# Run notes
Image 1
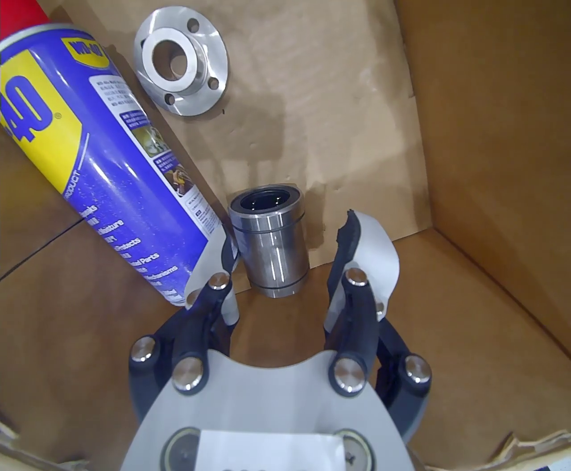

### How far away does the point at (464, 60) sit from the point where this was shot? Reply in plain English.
The camera depth at the point at (464, 60) is 8.0 cm.

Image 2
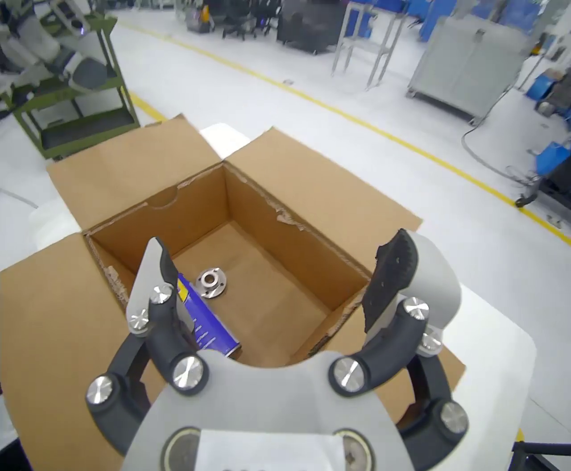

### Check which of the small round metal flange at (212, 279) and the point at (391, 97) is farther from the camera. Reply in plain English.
Of the small round metal flange at (212, 279) and the point at (391, 97), the one sitting further away is the point at (391, 97).

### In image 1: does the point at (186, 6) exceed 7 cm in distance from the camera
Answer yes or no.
Yes

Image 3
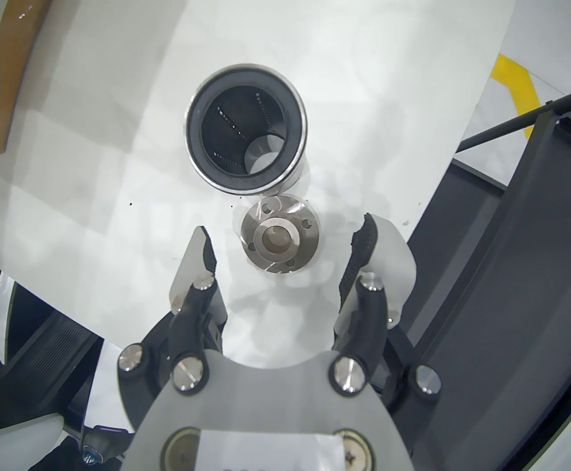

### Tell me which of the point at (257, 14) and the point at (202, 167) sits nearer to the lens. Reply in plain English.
Depth-wise, of the point at (257, 14) and the point at (202, 167), the nearer is the point at (202, 167).

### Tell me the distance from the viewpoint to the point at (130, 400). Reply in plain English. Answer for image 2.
The distance from the camera to the point at (130, 400) is 6.4 cm.

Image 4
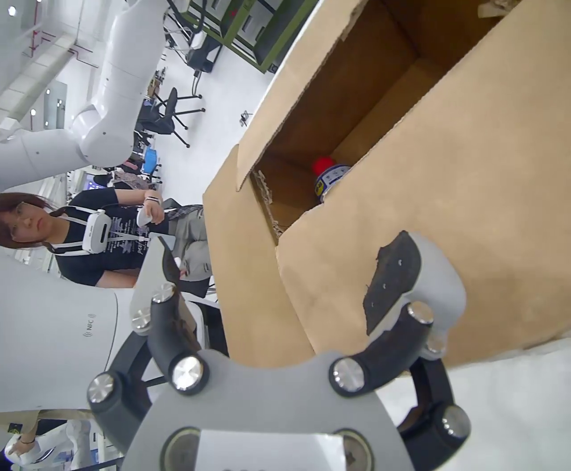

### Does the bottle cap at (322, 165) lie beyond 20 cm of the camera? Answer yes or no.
Yes

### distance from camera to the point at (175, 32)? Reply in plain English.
The camera sees the point at (175, 32) at a depth of 264.5 cm.

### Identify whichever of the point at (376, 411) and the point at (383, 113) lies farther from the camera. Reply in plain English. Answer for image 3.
Out of the point at (376, 411) and the point at (383, 113), the one further from the camera is the point at (383, 113).

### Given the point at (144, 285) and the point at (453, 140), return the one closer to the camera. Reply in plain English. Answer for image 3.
Of the point at (144, 285) and the point at (453, 140), nearest the camera position is the point at (453, 140).

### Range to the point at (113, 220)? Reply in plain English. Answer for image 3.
The point at (113, 220) appears at a camera distance of 17.4 cm.

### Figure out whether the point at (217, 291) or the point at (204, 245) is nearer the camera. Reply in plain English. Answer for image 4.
Measured from the camera, the closer of the point at (204, 245) and the point at (217, 291) is the point at (217, 291).

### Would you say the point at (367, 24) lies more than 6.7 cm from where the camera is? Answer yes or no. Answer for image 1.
Yes

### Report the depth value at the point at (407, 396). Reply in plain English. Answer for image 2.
The point at (407, 396) has a depth from the camera of 19.4 cm.

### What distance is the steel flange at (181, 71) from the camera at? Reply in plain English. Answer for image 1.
As far as I can tell, the steel flange at (181, 71) is 12.7 cm from the camera.

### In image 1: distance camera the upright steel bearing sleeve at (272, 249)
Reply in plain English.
The z-distance from the camera to the upright steel bearing sleeve at (272, 249) is 14.0 cm.

